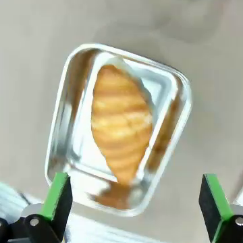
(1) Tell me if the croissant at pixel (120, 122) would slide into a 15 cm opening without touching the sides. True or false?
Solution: True.
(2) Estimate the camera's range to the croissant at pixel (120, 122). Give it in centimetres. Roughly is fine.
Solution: 26 cm.
